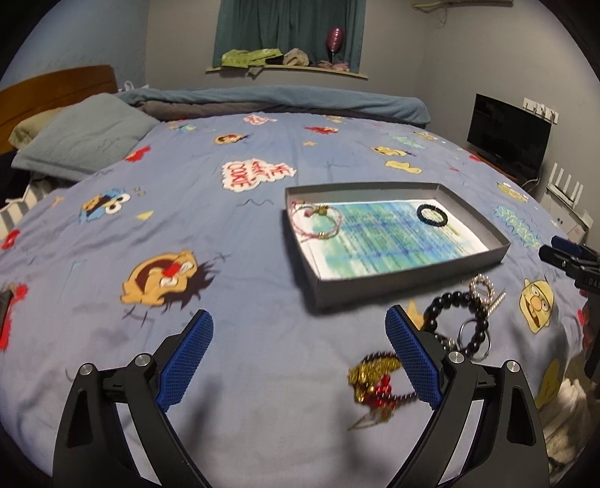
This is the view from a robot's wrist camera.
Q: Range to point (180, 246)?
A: 10.5 in
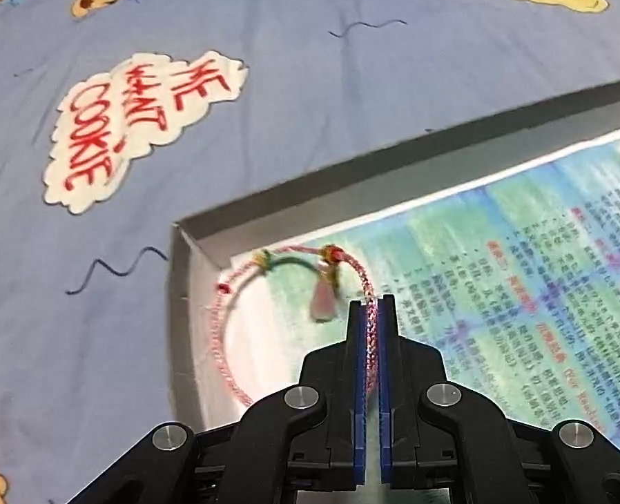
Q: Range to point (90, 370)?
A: 6.4 in
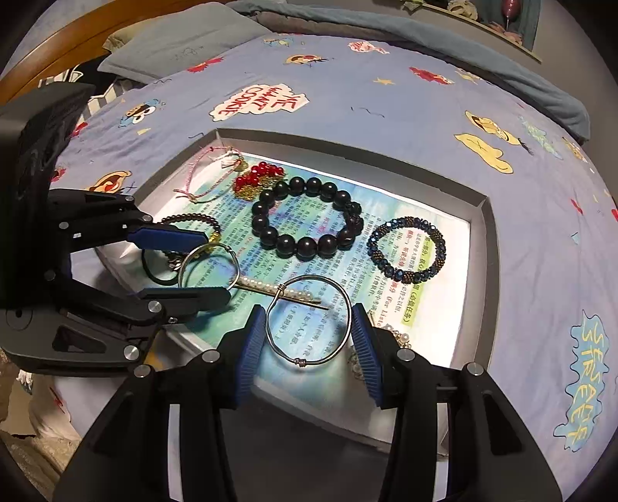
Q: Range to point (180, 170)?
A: 8.7 in
